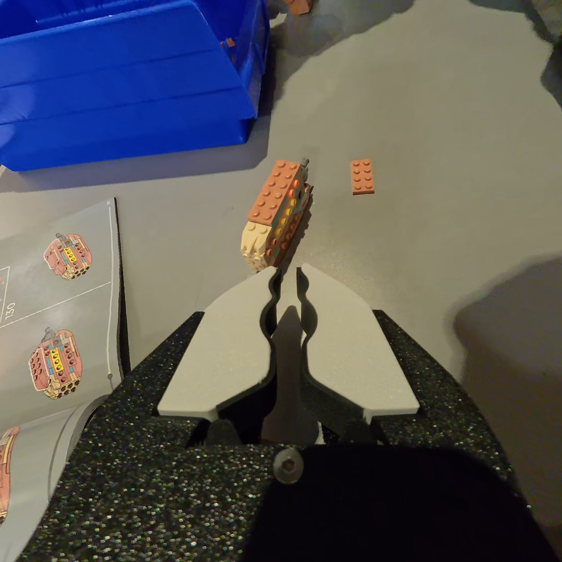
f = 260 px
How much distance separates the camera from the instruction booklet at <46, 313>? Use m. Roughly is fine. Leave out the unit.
0.21
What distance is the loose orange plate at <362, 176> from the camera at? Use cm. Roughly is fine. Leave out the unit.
21
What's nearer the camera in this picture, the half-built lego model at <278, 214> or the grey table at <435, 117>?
half-built lego model
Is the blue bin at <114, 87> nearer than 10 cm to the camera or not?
No
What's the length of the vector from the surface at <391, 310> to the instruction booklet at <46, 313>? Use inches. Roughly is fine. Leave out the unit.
10
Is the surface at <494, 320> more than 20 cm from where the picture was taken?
No
